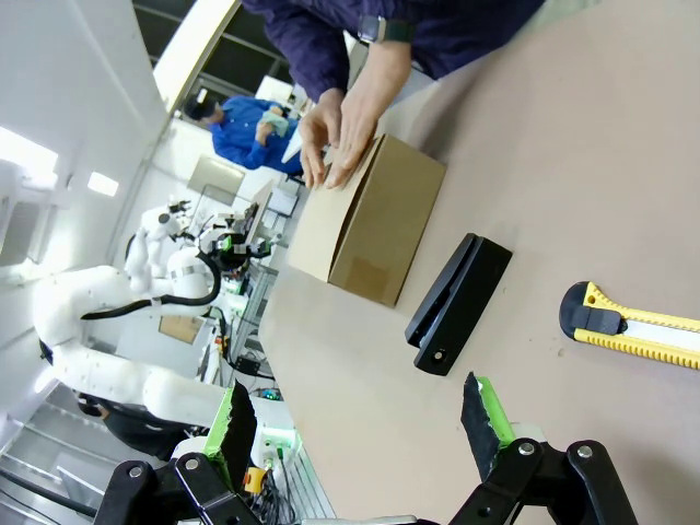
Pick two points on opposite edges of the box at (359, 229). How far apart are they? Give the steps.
Actual size ≈ 18.1 cm
Edges: (338, 286), (395, 138)
Size in the image = √((395 − 338)² + (286 − 138)²) = 159 px
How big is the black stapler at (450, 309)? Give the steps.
Actual size ≈ 12.1 cm
Edges: (418, 366), (490, 240)
Size in the image = √((490 − 418)² + (366 − 240)²) = 145 px
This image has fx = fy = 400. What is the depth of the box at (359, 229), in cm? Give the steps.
Distance = focal length × actual size / size in the image = 400 × 18.1 / 159 = 45.5 cm
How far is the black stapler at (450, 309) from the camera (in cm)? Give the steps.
Distance = focal length × actual size / size in the image = 400 × 12.1 / 145 = 33.4 cm
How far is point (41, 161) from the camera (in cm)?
225.0
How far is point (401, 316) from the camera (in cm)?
43.9
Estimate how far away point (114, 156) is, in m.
3.93
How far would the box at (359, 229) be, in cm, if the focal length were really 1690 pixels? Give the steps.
Distance = focal length × actual size / size in the image = 1690 × 18.1 / 159 = 192.4 cm
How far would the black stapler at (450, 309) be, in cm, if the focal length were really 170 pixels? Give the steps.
Distance = focal length × actual size / size in the image = 170 × 12.1 / 145 = 14.2 cm
